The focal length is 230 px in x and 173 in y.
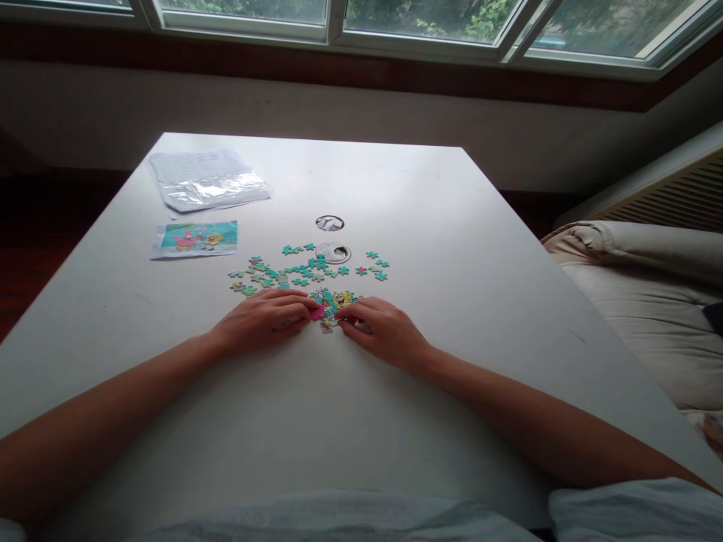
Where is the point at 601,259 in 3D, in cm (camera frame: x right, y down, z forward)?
(101.7, -6.6, 122.7)

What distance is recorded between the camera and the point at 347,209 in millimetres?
527

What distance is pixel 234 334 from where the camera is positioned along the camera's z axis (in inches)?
10.32

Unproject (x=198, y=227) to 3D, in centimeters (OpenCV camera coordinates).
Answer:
(-32.1, -11.3, 41.3)

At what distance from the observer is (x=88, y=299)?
0.955 feet

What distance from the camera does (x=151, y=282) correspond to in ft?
1.078

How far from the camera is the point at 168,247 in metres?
0.374

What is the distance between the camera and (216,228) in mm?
422

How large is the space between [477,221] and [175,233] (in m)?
0.650

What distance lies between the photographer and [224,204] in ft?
1.504

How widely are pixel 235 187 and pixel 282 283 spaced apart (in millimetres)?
337

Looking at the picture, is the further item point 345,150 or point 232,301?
point 345,150

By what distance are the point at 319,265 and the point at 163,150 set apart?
60.4 centimetres

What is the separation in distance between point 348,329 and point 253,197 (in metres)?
0.423

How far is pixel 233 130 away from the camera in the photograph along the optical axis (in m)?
1.174

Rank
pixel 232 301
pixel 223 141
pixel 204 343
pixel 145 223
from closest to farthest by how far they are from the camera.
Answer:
pixel 204 343
pixel 232 301
pixel 145 223
pixel 223 141

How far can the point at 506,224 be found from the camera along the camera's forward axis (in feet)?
2.011

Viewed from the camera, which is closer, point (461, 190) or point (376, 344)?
point (376, 344)

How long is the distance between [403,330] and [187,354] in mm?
258

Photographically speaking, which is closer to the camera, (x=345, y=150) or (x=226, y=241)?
(x=226, y=241)

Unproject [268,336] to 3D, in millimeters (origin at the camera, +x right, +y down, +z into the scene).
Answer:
(-118, 111, 282)

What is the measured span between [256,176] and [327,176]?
0.177 m

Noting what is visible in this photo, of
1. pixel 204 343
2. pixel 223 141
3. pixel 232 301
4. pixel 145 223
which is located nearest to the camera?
pixel 204 343
